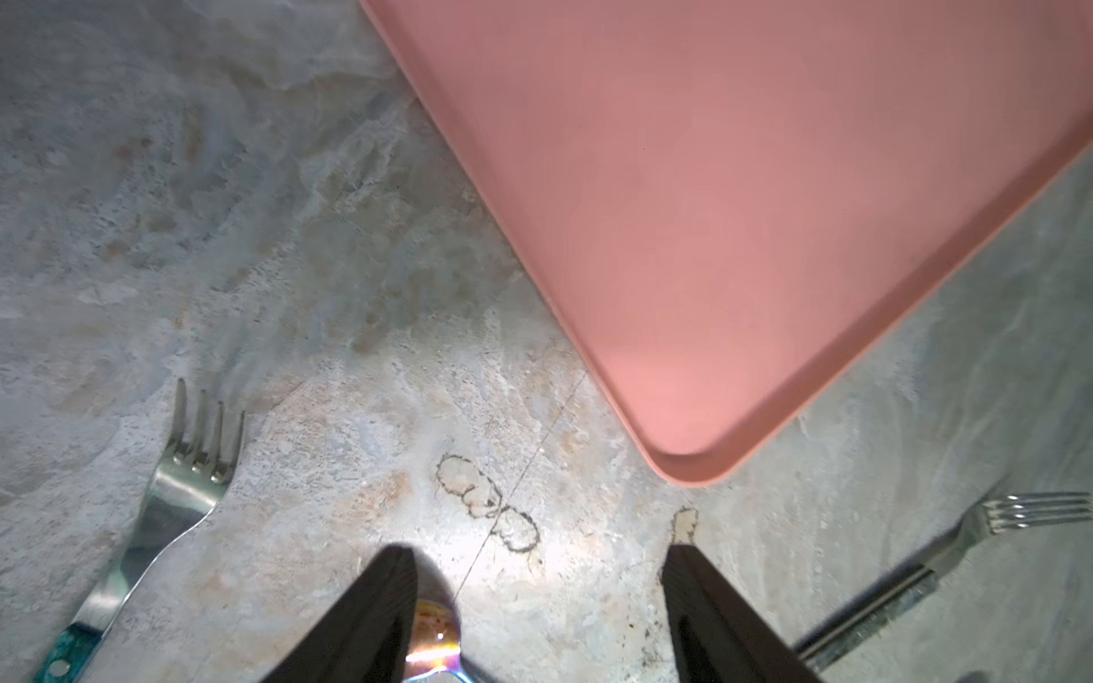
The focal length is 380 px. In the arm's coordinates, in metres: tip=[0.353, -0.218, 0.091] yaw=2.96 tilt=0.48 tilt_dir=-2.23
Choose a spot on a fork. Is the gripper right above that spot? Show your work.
Fork: at (191, 477)
Spot straight below the gripper: (501, 457)
Error right in the picture ≈ -0.118 m
Error up in the picture ≈ 0.002 m
Picture right, in the arm's axes = (cos(yaw), sin(yaw)) = (cos(2.96), sin(2.96)) = (-0.984, 0.181)
Picture up, in the arm's axes = (-sin(yaw), cos(yaw)) = (-0.181, -0.984)
Move = error right * picture right + error up * picture up = -0.118 * (-0.984, 0.181) + 0.002 * (-0.181, -0.984) = (0.116, -0.023) m
Target = tip + move = (0.353, -0.218) + (0.116, -0.023) = (0.469, -0.241) m
Length of the move = sqrt(0.116^2 + (-0.023)^2) = 0.118 m
Lined up (within 0.02 m)? 0.118 >= 0.02, so no
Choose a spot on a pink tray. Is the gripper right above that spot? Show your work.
Pink tray: at (742, 172)
Spot straight below the gripper: (501, 457)
Error right in the picture ≈ 0.118 m
Error up in the picture ≈ 0.123 m
Picture right, in the arm's axes = (cos(yaw), sin(yaw)) = (cos(2.96), sin(2.96)) = (-0.984, 0.181)
Picture up, in the arm's axes = (-sin(yaw), cos(yaw)) = (-0.181, -0.984)
Move = error right * picture right + error up * picture up = 0.118 * (-0.984, 0.181) + 0.123 * (-0.181, -0.984) = (-0.138, -0.100) m
Target = tip + move = (0.353, -0.218) + (-0.138, -0.100) = (0.215, -0.318) m
Length of the move = sqrt((-0.138)^2 + (-0.100)^2) = 0.170 m
Lined up (within 0.02 m)? 0.170 >= 0.02, so no
